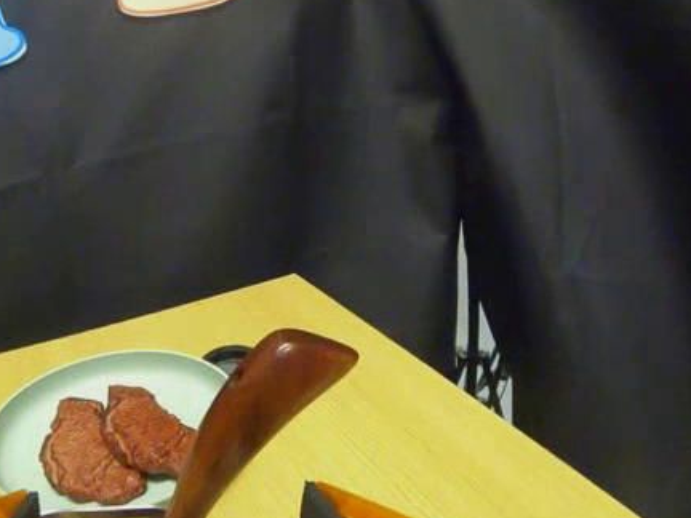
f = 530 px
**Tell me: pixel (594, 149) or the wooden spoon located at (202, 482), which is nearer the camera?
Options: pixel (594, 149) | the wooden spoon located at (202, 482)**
the wooden spoon located at (202, 482)

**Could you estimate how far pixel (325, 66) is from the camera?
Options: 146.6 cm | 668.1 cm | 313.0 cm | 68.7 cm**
68.7 cm

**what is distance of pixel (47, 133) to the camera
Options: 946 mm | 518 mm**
518 mm

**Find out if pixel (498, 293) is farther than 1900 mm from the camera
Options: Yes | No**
No

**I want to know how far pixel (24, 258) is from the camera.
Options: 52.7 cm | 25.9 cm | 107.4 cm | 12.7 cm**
52.7 cm

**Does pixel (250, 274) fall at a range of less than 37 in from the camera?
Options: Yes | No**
Yes

